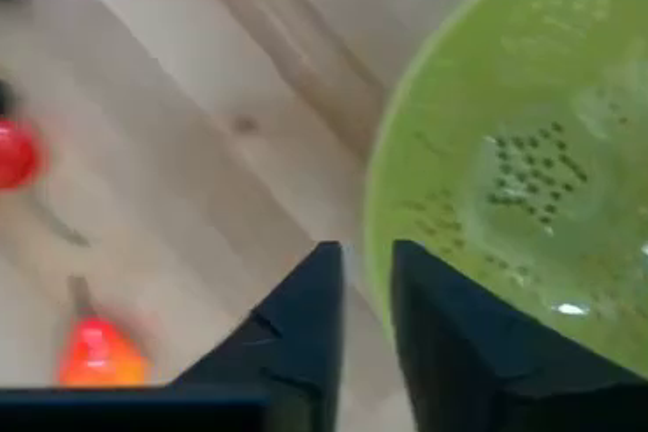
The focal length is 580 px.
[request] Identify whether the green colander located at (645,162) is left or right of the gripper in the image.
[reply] right
